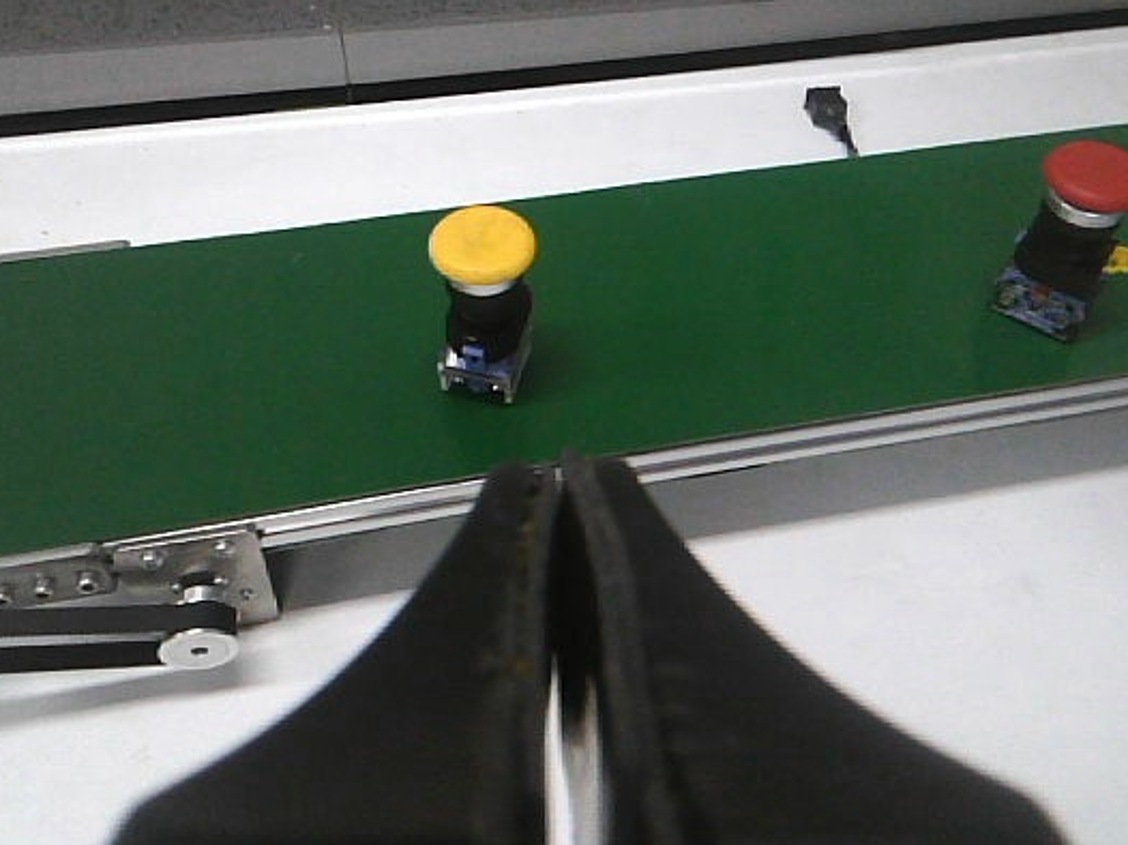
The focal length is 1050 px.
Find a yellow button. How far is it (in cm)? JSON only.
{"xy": [481, 245], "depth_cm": 35.9}
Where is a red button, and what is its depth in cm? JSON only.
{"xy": [1101, 176], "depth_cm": 39.5}
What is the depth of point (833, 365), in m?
0.426
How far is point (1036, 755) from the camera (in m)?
0.391
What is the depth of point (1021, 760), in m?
0.391
